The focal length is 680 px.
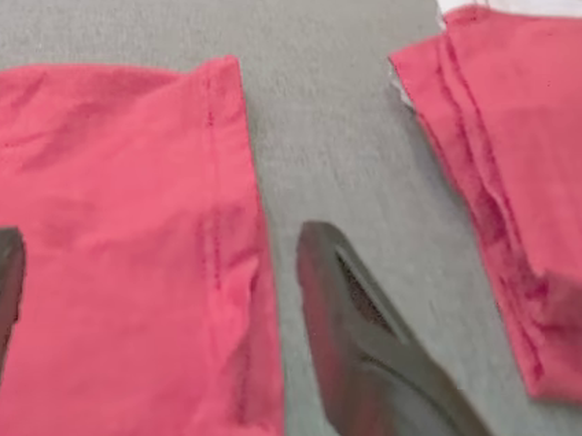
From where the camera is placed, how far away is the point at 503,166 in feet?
0.709

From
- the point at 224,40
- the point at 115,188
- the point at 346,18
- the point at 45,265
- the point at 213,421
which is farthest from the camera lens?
the point at 346,18

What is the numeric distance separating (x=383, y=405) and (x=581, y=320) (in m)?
0.128

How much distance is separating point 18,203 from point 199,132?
69mm

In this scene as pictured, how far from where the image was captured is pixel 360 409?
0.087 meters

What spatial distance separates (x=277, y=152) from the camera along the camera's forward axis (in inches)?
9.69

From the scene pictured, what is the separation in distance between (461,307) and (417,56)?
104 millimetres

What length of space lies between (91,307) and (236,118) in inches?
3.68

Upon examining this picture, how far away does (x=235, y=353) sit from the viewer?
175 millimetres

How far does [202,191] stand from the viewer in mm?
212

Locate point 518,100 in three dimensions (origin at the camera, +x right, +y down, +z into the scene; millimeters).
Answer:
(69, -37, 227)

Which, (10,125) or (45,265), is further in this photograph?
(10,125)

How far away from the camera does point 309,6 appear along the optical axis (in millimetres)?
345

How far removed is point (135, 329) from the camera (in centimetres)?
17.9

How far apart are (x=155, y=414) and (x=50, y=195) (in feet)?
0.274

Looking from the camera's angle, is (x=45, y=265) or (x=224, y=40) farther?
(x=224, y=40)

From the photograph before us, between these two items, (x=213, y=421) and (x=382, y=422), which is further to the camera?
(x=213, y=421)

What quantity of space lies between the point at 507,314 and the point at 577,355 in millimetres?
21

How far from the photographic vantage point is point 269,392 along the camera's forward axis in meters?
0.178

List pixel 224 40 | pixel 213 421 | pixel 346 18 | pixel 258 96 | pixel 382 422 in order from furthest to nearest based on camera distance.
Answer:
pixel 346 18 → pixel 224 40 → pixel 258 96 → pixel 213 421 → pixel 382 422

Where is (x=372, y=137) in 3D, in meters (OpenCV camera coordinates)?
(0.029, -0.030, 0.261)

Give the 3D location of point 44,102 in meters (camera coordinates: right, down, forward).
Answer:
(-0.090, -0.043, 0.234)

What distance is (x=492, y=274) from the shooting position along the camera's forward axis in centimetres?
22.0
